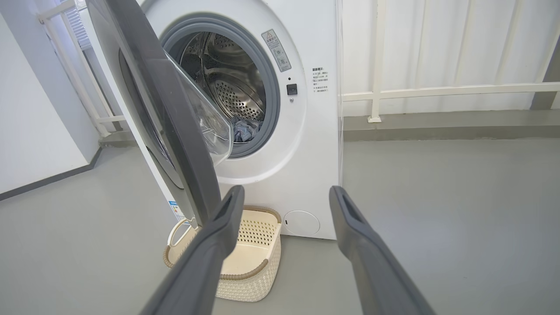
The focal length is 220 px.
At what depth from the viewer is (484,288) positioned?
0.445 meters

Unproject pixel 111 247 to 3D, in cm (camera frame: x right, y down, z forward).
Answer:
(-59.9, 32.6, 75.2)

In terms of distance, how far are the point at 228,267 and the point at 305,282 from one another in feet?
0.726

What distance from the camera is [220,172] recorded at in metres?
0.606

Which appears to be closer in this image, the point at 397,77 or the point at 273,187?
the point at 273,187

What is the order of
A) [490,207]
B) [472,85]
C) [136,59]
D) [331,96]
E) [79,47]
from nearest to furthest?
1. [136,59]
2. [331,96]
3. [490,207]
4. [472,85]
5. [79,47]

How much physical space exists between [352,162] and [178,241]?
0.784m

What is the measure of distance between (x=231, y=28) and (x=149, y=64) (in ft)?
0.895

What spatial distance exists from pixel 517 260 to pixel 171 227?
100.9cm

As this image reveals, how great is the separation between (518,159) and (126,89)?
138.9 cm

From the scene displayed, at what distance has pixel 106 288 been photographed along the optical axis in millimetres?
602

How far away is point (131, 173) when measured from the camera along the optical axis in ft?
4.163

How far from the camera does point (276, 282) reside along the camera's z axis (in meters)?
0.540

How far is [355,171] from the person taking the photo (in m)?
0.947

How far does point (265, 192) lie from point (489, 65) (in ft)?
3.922

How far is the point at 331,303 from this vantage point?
477 mm

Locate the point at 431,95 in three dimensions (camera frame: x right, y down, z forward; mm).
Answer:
(761, -303, 1064)

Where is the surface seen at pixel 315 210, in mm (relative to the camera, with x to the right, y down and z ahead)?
(96, 143, 568)

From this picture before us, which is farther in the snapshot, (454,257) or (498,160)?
(498,160)

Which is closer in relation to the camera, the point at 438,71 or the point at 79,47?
the point at 438,71

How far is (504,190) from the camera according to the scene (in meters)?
0.693

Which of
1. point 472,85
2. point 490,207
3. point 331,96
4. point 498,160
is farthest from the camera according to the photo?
point 472,85

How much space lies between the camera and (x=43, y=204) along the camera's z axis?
113.6 cm
